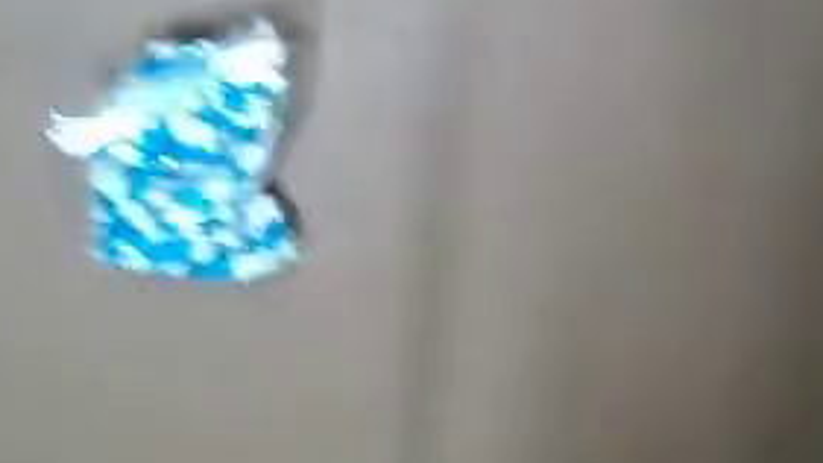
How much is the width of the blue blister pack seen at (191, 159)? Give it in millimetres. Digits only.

92

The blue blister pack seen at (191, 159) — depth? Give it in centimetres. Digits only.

44.8

